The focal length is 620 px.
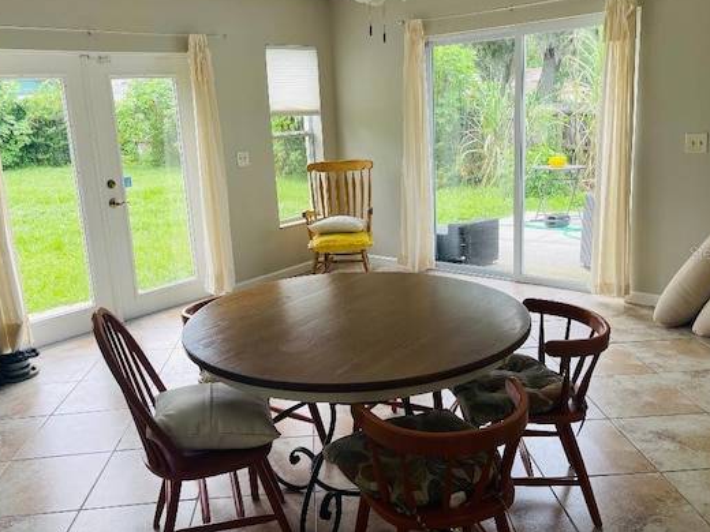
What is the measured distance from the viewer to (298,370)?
1.82 m

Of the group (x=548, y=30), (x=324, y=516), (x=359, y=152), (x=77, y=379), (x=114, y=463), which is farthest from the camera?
(x=359, y=152)

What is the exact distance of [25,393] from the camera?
355cm

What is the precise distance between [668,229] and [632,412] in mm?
1817

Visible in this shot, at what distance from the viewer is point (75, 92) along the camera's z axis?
4.12m

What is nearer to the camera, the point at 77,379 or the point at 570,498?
the point at 570,498

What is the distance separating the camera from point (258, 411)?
6.77 feet

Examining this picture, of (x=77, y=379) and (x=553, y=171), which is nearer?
(x=77, y=379)

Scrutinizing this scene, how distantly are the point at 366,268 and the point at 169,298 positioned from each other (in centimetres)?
160

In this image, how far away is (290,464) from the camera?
271 centimetres

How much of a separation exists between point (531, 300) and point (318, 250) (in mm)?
2684

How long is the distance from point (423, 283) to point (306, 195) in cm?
336

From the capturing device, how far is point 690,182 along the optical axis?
13.8 ft

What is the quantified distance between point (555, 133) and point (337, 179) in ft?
5.96

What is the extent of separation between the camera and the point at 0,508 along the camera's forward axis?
248cm

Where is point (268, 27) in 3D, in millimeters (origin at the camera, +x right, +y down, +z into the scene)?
(-734, -2017, 5200)

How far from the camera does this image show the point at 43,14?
152 inches

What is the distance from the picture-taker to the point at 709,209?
4.16m

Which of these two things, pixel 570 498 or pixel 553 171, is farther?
pixel 553 171

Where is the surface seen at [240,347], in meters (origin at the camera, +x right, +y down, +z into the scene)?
(-0.37, 0.26, 2.02)

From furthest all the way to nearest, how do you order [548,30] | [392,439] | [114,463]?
[548,30], [114,463], [392,439]

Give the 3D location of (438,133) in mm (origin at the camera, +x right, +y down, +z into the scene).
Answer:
(731, -1163, 5445)

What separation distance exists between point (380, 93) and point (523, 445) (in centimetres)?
372
